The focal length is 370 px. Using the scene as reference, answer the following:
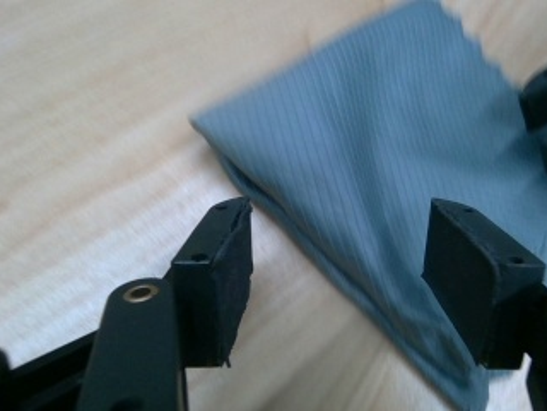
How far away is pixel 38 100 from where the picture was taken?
0.14 metres

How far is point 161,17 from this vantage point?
0.17 m

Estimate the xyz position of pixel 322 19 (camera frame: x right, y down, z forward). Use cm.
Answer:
(2.3, -8.6, 17.0)

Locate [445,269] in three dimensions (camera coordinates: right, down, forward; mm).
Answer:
(39, 15, 81)

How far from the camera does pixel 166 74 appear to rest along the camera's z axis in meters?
0.15

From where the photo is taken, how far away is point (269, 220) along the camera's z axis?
0.12 m

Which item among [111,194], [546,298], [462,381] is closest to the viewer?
[546,298]

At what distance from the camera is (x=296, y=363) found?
10.3 cm

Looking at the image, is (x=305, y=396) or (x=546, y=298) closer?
(x=546, y=298)

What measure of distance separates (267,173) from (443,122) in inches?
2.90

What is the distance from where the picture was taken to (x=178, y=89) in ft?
0.49

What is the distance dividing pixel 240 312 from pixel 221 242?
19 mm

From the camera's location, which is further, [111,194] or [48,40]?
[48,40]

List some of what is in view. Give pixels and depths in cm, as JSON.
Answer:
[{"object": "cloth", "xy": [370, 146], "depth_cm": 11.3}]

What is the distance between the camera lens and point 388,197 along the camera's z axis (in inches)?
4.10

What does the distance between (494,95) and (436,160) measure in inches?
2.12

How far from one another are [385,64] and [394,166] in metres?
0.05

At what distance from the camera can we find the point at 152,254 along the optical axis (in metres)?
0.12
